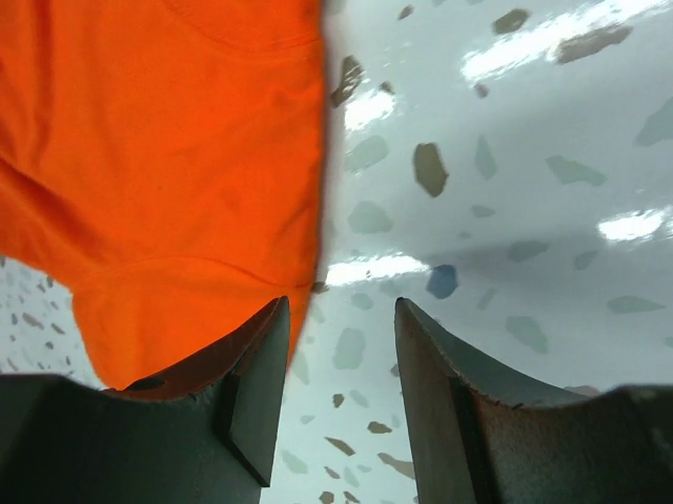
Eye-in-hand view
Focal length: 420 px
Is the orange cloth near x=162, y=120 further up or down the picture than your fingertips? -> up
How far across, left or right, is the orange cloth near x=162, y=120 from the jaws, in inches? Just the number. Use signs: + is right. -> -3.5
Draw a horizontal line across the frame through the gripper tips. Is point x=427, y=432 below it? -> yes
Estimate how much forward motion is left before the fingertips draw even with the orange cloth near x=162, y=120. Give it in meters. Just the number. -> 0.099
